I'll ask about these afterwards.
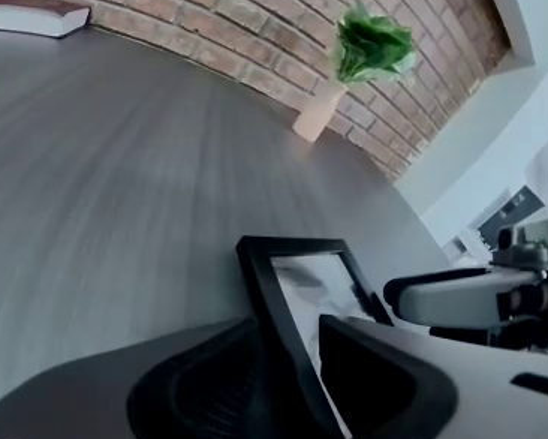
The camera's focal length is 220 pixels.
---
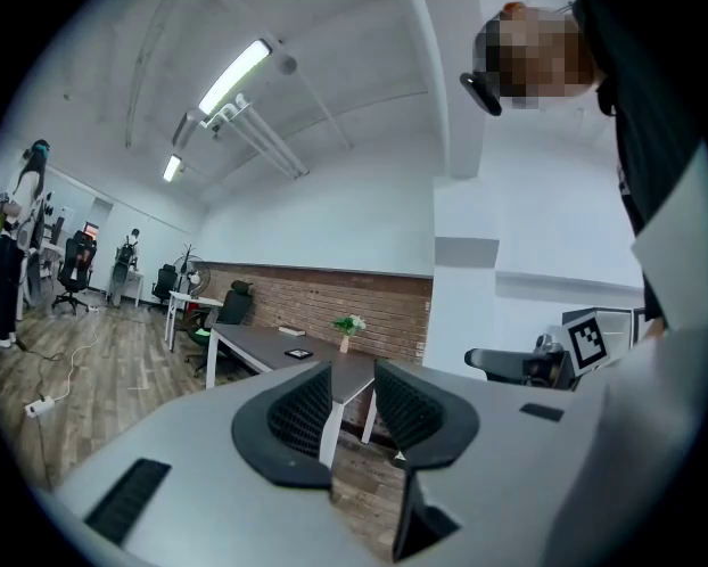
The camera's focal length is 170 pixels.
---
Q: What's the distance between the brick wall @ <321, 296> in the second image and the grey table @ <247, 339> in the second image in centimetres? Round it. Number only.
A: 84
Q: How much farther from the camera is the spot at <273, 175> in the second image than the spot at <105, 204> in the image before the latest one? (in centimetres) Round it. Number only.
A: 248
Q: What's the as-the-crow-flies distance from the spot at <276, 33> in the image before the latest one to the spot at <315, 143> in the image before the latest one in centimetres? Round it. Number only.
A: 28
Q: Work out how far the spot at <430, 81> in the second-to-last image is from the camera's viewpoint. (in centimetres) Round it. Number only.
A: 57
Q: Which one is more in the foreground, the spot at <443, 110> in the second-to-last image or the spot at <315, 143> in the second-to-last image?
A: spot at <315, 143> in the second-to-last image
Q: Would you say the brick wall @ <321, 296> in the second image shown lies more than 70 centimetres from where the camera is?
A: yep
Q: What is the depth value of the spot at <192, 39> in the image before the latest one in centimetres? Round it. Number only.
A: 41
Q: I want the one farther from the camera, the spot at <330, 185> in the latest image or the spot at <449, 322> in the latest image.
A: spot at <330, 185> in the latest image
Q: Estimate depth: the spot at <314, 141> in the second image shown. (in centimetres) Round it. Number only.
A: 194
